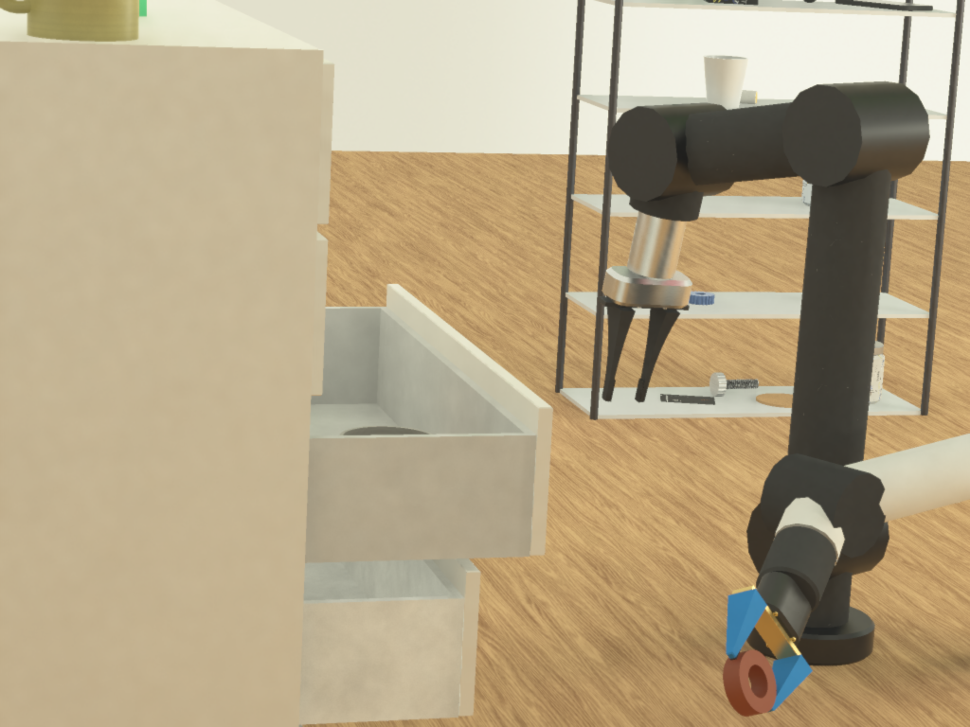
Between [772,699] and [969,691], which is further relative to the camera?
[969,691]

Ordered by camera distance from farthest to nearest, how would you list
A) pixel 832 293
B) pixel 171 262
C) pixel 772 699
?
pixel 832 293 → pixel 772 699 → pixel 171 262

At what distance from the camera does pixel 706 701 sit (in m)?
2.532

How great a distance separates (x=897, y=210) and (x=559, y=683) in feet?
5.039

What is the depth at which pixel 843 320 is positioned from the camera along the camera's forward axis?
2606 millimetres

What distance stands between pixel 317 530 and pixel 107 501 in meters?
0.173

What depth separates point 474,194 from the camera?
6.087 m

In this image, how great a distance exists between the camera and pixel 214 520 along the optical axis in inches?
75.90

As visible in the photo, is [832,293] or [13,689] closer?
[13,689]

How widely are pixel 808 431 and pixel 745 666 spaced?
39.7cm

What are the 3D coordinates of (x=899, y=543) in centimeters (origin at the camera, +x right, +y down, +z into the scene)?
(53.0, 23.1, 315.7)

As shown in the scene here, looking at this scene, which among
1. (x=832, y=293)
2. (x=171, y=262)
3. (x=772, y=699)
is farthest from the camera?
(x=832, y=293)

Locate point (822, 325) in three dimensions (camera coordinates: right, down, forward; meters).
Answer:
(0.358, -0.041, 2.614)

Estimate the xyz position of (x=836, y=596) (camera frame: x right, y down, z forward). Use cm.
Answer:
(38.2, 25.3, 267.9)

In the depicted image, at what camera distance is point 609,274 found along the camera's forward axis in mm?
2826

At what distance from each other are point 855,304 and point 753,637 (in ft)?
1.269

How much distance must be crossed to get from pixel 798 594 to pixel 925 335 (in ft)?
7.314

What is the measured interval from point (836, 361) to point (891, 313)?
4.163 feet

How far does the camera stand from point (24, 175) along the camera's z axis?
6.012 feet

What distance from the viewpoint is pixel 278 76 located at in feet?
6.123

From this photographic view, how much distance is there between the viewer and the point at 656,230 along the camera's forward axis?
279.9 centimetres

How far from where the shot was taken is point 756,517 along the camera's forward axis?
2686 mm
